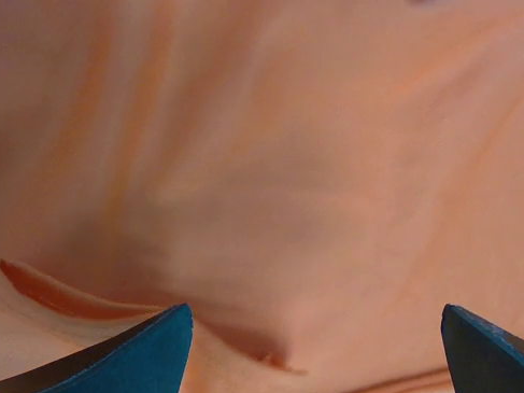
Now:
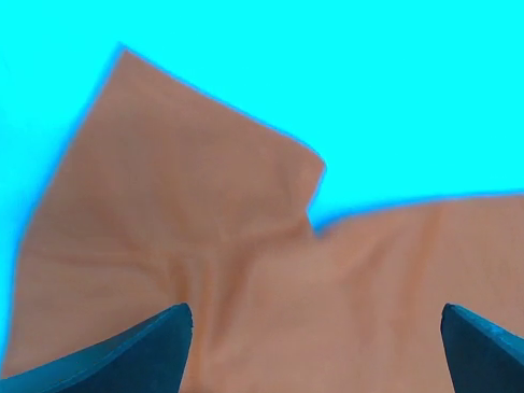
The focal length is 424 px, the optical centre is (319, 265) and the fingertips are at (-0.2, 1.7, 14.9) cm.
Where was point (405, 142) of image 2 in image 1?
out of view
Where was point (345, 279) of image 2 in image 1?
[402, 108]
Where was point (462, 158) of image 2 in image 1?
out of view
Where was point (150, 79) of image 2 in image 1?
out of view
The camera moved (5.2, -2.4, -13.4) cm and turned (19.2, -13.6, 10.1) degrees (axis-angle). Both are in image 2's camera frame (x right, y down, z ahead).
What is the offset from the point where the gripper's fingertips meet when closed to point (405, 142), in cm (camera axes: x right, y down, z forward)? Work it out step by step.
In image 1: out of view, so can't triangulate
Depth by eye ≈ 32.2 cm
Right of the camera = (x - centre x) * depth / focal length = (405 - 319) * 32.2 / 424 = 6.5 cm
Down from the camera = (y - centre y) * depth / focal length = (142 - 265) * 32.2 / 424 = -9.3 cm
From the fingertips = (right, down, depth) - fingertips = (6.5, -9.3, 32.2) - (-0.2, 1.7, 14.9) = (6.7, -11.0, 17.3) cm
Is that point where the fingertips would close? no
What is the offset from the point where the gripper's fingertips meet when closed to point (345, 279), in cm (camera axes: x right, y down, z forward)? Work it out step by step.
In image 1: (402, 108)
Lens distortion: small
With the camera's turn undone = (402, 108) rotated by (-19.2, 13.6, -10.1) degrees = (487, 231)
Disparity in x = 487 - 345 = 142 px
Pixels from centre = 487 - 319 = 168 px
Depth = (focal length * move right - pixels from centre * move ahead) / disparity = (424 * 5.2 - 168 * (-13.4)) / 142 = (2204.8 - (-2251.2)) / 142 = 4456 / 142 = 31.4 cm
Right of the camera = (x - centre x) * depth / focal length = (345 - 319) * 31.4 / 424 = 1.9 cm
Down from the camera = (y - centre y) * depth / focal length = (279 - 265) * 31.4 / 424 = 1.0 cm
From the fingertips = (right, down, depth) - fingertips = (1.9, 1.0, 31.4) - (-0.2, 1.7, 14.9) = (2.1, -0.7, 16.5) cm
Is that point where the fingertips would close? no
